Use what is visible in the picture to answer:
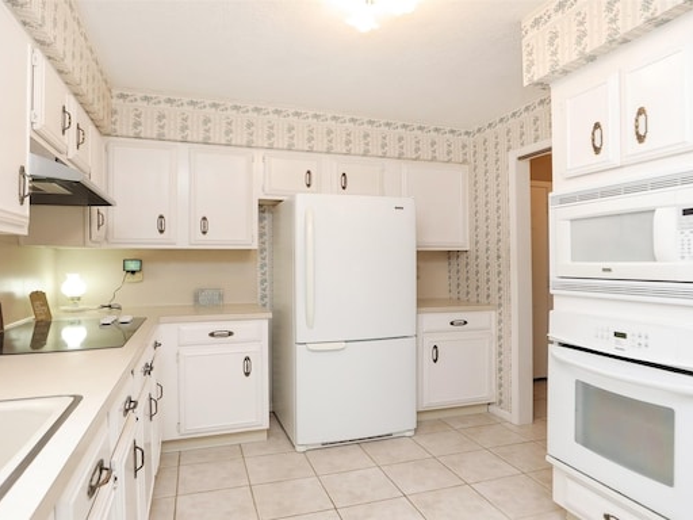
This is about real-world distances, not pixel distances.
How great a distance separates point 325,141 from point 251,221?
796mm

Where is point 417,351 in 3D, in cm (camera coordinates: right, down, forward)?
(49, 64, 304)

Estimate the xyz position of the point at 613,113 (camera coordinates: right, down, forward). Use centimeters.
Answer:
(98, -54, 161)

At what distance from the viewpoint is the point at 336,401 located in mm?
2650

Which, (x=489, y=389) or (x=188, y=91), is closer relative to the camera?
(x=188, y=91)

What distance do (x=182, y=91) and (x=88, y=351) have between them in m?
1.84

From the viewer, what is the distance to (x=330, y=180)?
10.2 ft

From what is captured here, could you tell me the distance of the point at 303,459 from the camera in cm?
251

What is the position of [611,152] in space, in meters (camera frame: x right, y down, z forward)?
(0.97, -0.40, 1.62)

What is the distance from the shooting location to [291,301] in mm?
2637

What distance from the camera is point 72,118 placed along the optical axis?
183cm

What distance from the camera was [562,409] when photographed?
1.83 meters

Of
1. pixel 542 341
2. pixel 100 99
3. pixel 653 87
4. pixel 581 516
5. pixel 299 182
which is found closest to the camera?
pixel 653 87

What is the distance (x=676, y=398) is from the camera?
1394 millimetres

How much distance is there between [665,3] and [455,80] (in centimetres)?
126

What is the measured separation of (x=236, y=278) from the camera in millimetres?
3198

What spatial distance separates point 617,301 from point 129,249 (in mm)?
2848

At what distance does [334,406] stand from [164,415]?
998 millimetres

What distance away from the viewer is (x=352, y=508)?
2015 millimetres

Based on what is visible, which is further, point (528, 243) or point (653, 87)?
point (528, 243)

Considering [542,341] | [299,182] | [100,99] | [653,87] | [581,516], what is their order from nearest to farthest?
[653,87] → [581,516] → [100,99] → [299,182] → [542,341]

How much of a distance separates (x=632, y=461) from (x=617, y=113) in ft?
4.10
